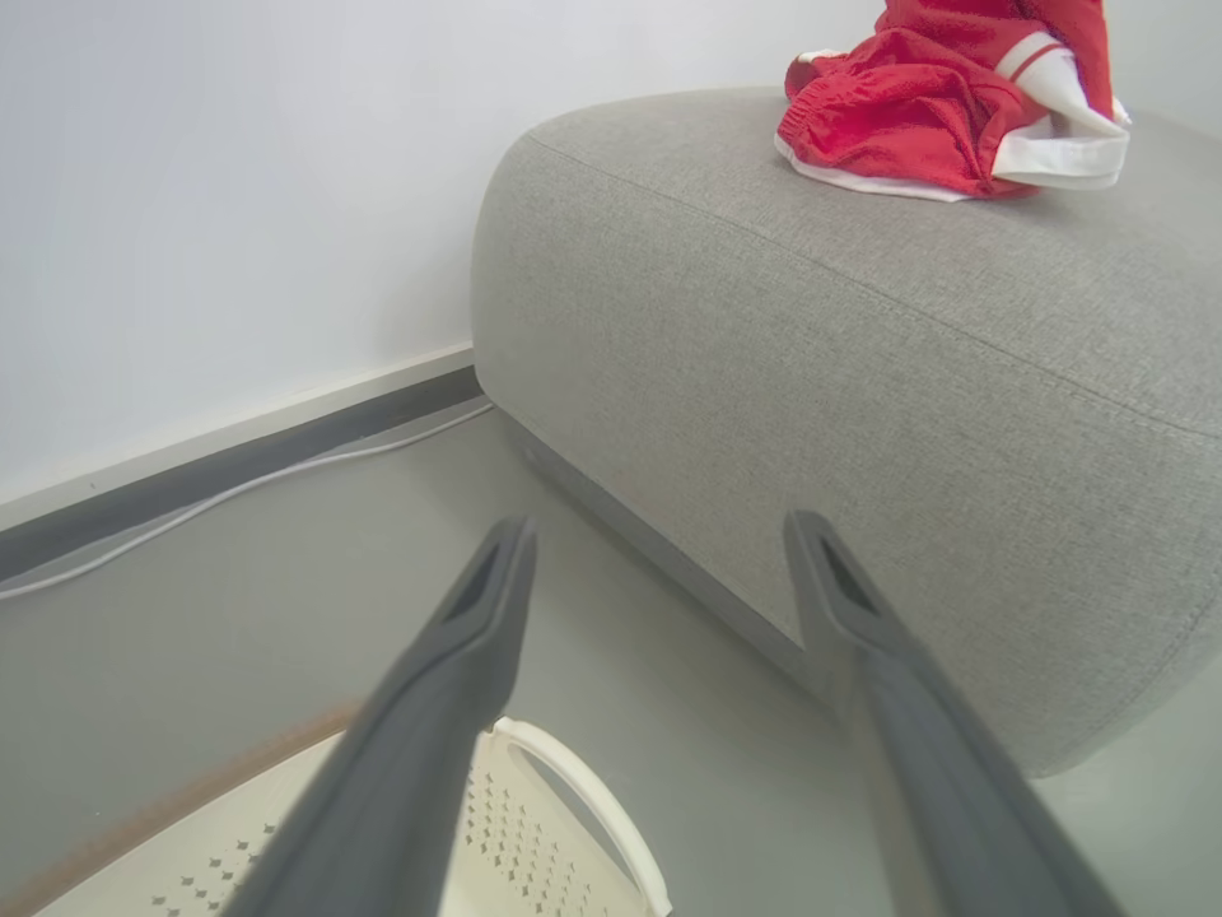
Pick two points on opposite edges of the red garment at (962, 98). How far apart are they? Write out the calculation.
Actual size: about 16.7 cm
Edge pixels: (791, 98), (1111, 98)
Size in pixels = 1111 - 791 = 320 px
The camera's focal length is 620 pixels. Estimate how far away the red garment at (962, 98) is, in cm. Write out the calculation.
Depth = focal length * actual size / size in pixels = 620 * 16.7 / 320 = 32.4 cm
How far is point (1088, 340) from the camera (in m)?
0.281
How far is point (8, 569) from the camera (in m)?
0.479
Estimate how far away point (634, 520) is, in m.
0.488
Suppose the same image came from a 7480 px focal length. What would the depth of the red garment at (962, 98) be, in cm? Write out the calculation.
Depth = focal length * actual size / size in pixels = 7480 * 16.7 / 320 = 390.4 cm
